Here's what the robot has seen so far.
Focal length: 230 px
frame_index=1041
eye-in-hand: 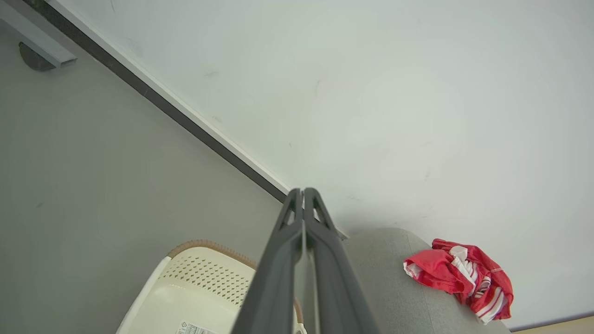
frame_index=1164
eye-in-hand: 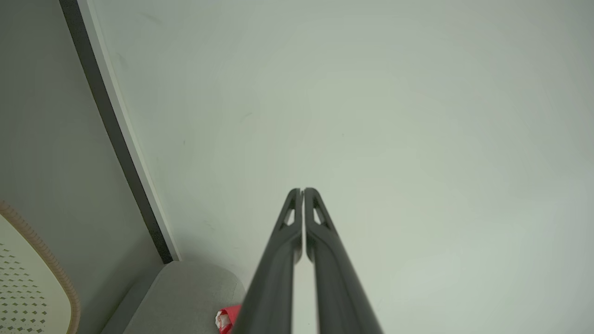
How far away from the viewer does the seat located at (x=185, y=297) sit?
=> roughly 22.6 inches
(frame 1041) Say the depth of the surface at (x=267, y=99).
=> roughly 23.5 inches
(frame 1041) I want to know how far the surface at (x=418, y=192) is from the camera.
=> roughly 28.6 inches
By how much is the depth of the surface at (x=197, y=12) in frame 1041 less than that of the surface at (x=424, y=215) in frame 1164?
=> 8.6 inches
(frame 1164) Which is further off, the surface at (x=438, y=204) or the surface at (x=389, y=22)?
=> the surface at (x=438, y=204)
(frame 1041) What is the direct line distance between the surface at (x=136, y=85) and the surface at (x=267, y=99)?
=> roughly 14.4 inches
